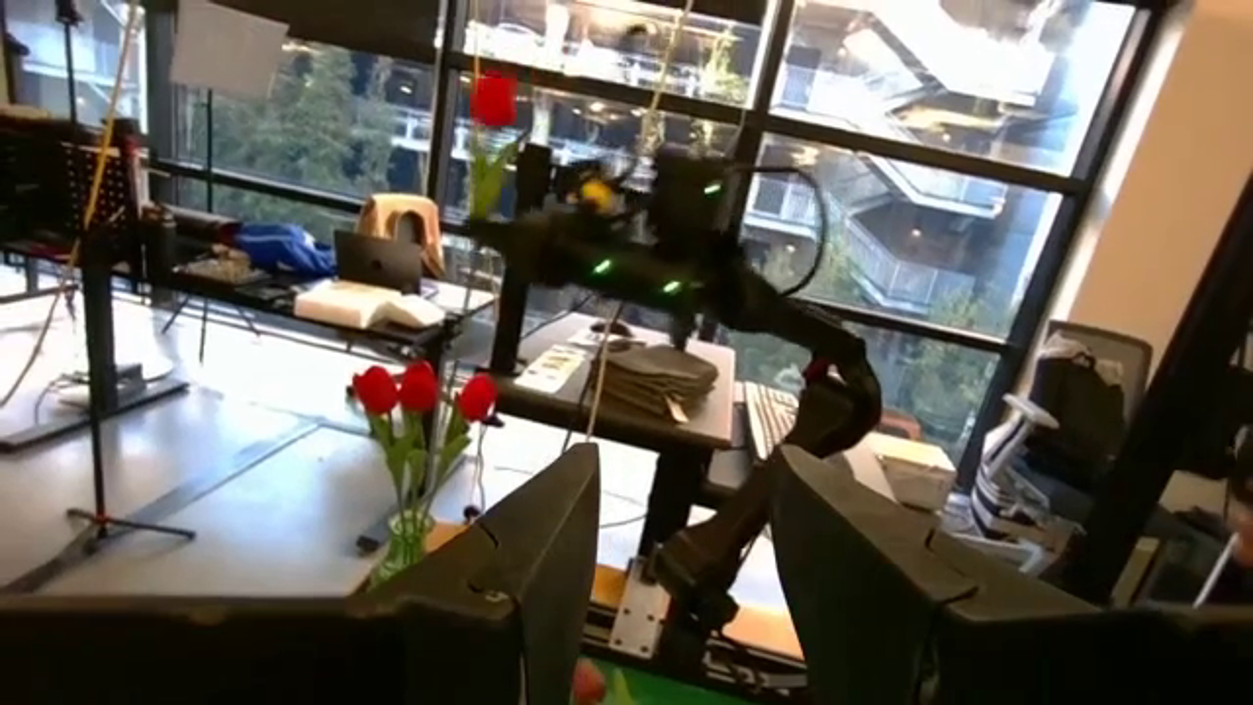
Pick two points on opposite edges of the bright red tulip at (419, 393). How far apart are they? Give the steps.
Physical size: about 4.4 cm
Opposite edges: (419, 363), (419, 412)
Apparent size = 412 - 363 = 49 px
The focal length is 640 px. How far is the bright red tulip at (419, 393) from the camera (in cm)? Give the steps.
Distance = focal length * physical size / apparent size = 640 * 4.4 / 49 = 57.5 cm
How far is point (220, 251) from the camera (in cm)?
217.5
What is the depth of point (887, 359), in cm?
348.2
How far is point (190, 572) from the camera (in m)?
1.802
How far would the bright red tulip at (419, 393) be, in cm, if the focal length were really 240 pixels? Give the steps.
Distance = focal length * physical size / apparent size = 240 * 4.4 / 49 = 21.6 cm
